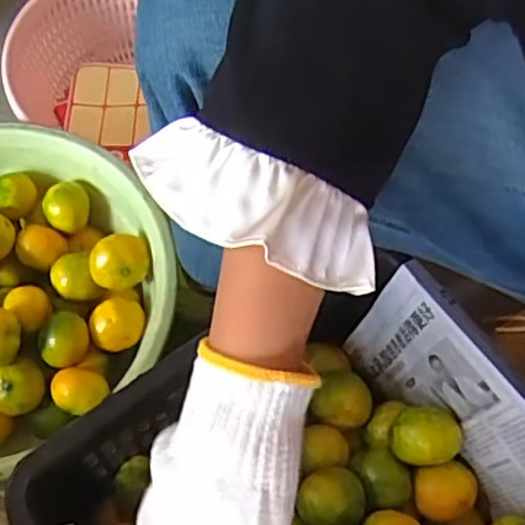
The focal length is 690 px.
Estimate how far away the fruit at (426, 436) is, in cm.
56.8
